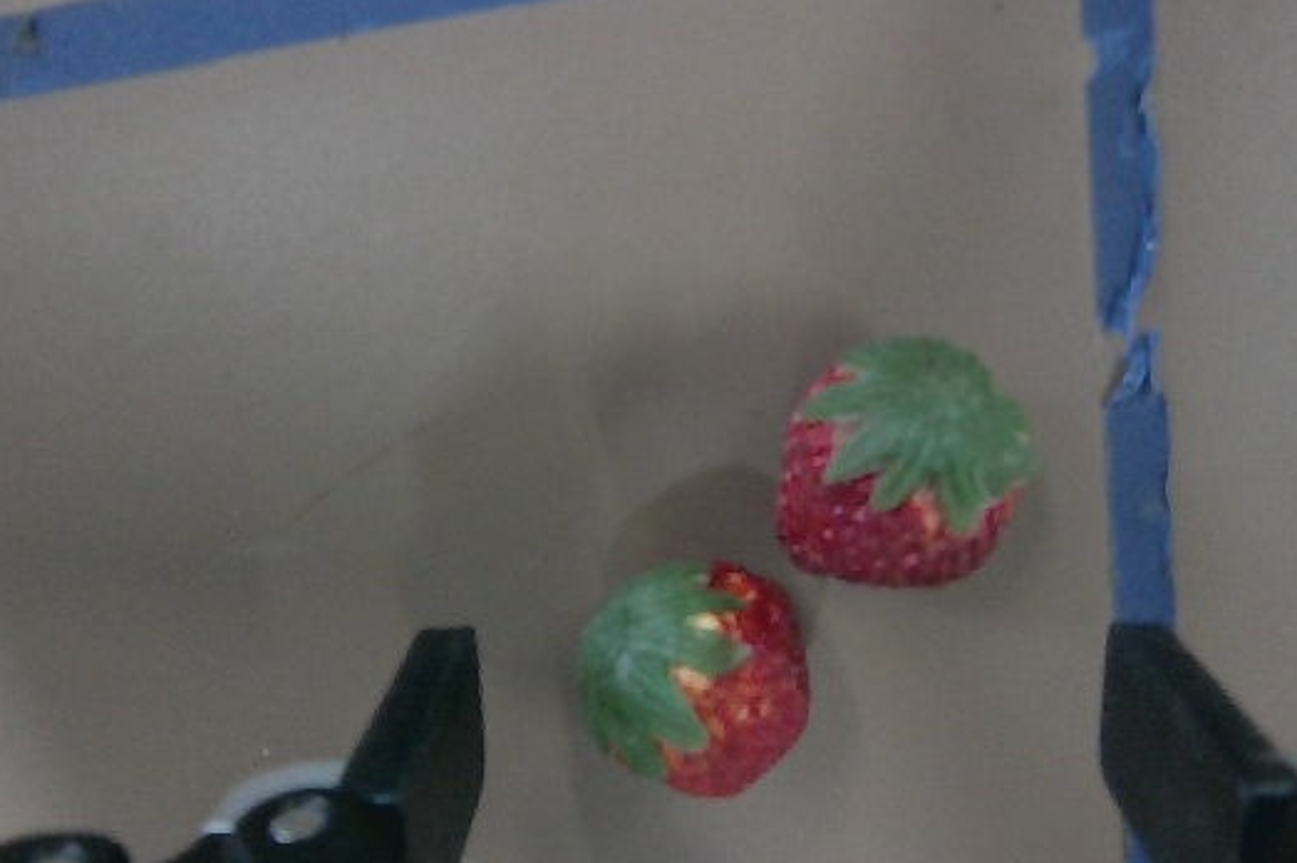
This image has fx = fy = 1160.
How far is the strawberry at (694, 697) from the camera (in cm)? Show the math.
Physical size ≈ 2.9 cm
Edge pixels: (694, 564), (694, 792)
Size in pixels = 792 - 564 = 228 px
Distance = focal length × physical size / size in pixels = 1160 × 2.9 / 228 = 14.8 cm
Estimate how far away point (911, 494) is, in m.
0.141
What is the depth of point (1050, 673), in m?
0.182
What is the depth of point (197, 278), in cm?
15.4
